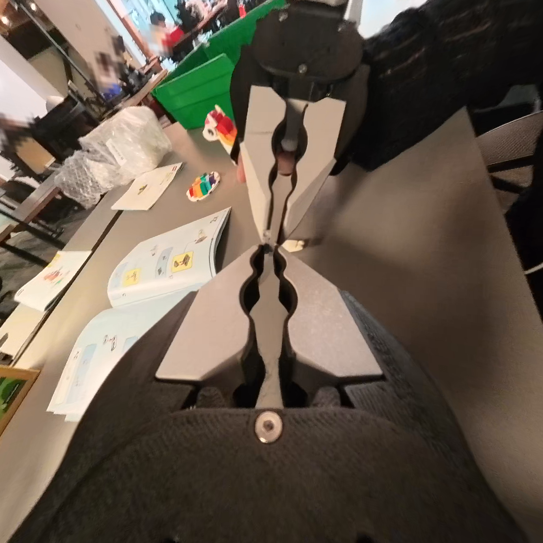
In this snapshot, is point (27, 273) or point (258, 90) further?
point (27, 273)

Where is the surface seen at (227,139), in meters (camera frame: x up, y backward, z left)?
(0.189, -0.325, 0.063)

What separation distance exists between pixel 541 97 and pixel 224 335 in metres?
0.503

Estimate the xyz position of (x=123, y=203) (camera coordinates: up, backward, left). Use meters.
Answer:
(0.151, -0.509, 0.330)

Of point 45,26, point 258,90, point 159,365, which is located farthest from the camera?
point 45,26

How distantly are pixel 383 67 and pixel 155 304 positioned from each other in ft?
1.086

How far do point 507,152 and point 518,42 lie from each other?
15.8cm

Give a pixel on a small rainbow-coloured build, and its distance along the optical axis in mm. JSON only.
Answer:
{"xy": [203, 186], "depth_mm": 362}

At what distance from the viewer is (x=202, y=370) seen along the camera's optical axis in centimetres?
6.5

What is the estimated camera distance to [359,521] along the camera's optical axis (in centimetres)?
3.8

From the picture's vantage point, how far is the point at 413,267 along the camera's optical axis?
6.52 inches

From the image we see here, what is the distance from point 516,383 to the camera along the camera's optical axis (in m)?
0.114

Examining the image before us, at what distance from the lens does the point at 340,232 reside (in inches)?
8.31

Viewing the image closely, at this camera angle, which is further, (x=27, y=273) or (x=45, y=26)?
(x=45, y=26)

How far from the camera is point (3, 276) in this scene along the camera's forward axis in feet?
11.661

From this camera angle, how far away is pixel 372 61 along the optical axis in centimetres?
21.8

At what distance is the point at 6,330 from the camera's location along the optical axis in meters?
0.429

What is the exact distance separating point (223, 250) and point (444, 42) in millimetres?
298

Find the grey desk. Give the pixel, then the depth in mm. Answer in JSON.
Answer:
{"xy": [397, 206], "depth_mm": 199}
